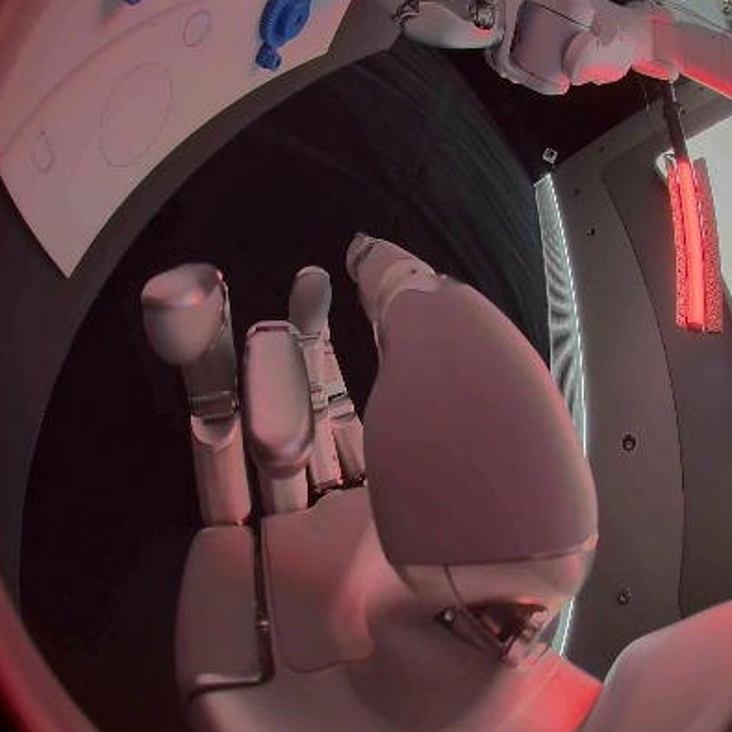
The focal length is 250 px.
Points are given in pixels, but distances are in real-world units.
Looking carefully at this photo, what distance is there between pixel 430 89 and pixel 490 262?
1016 millimetres

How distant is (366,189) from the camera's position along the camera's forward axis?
71.7cm

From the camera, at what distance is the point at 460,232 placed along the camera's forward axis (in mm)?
994

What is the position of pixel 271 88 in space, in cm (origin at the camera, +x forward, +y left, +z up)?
(23.6, 13.3, 28.8)

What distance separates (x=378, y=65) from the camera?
0.90 metres

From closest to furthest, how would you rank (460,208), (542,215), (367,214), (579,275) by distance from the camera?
(367,214) < (460,208) < (579,275) < (542,215)

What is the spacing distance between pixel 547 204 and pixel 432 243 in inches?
82.14

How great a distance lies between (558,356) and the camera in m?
1.23

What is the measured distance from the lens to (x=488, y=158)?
1.42 metres

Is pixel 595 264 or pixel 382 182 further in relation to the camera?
pixel 595 264

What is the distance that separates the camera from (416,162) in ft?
2.95

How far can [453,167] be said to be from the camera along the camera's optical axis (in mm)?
1080

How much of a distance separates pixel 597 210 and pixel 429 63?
65.54 inches

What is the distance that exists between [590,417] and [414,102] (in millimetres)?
1691

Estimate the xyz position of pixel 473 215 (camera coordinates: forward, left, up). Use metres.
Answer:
(1.092, -0.538, 0.604)

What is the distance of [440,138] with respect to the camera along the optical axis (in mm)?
1073

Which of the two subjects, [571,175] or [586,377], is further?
[571,175]

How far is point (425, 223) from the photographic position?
0.86 m

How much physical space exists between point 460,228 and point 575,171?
82.83 inches

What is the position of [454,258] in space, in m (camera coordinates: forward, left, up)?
(0.933, -0.359, 0.348)

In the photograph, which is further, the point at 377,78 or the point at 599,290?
the point at 599,290

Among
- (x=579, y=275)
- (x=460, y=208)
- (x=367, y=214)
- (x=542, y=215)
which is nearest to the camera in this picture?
(x=367, y=214)

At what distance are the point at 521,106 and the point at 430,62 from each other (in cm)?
125.4
